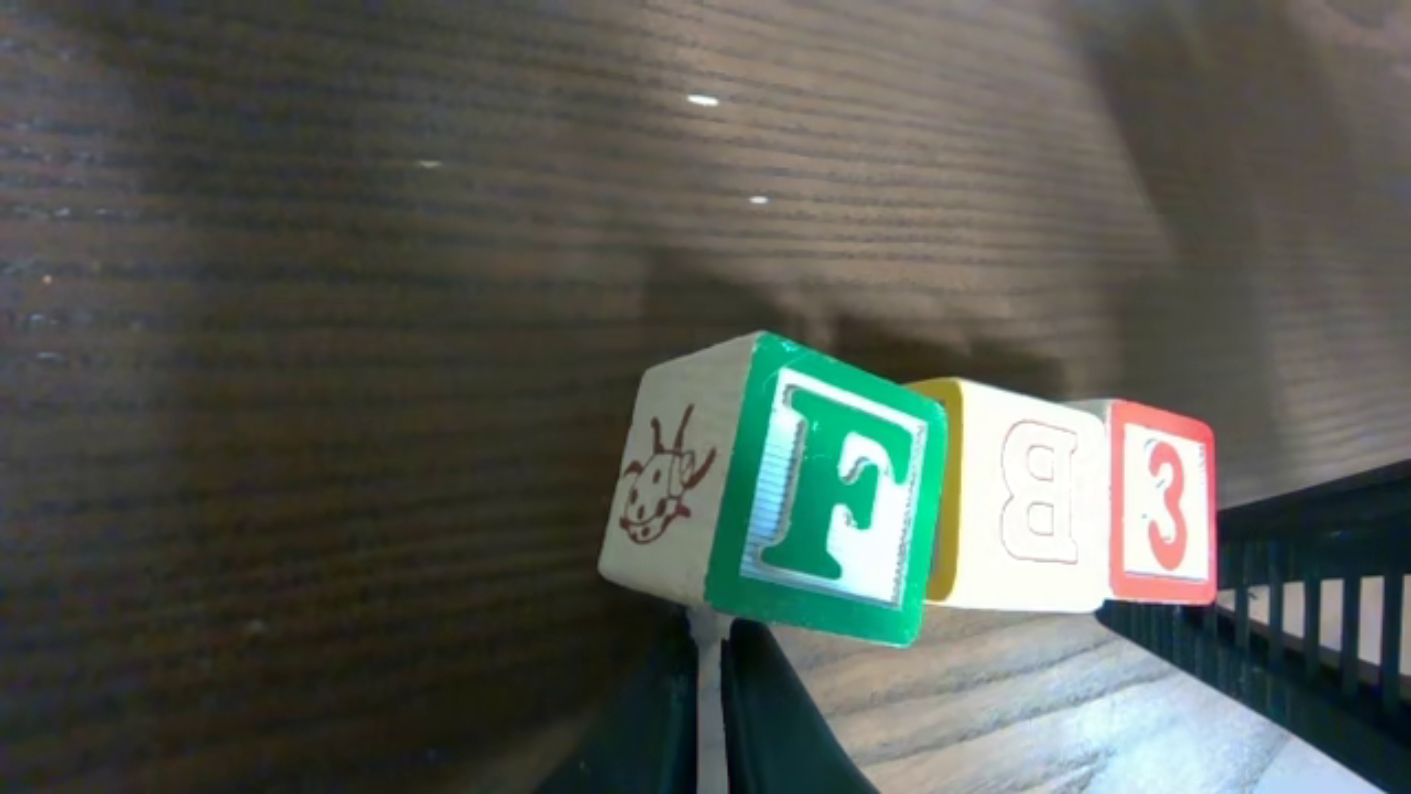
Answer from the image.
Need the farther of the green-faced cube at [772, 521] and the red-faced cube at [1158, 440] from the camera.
The red-faced cube.
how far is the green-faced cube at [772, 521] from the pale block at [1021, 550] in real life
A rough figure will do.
Approximately 40 millimetres.
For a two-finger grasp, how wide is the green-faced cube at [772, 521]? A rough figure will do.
Approximately 40 millimetres.
